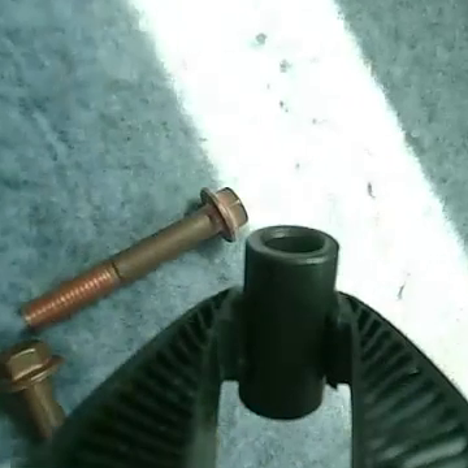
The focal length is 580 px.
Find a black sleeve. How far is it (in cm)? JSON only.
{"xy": [285, 307], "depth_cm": 11.2}
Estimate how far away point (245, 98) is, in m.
0.22
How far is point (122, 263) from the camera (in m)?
0.18
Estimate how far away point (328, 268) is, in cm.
11.3
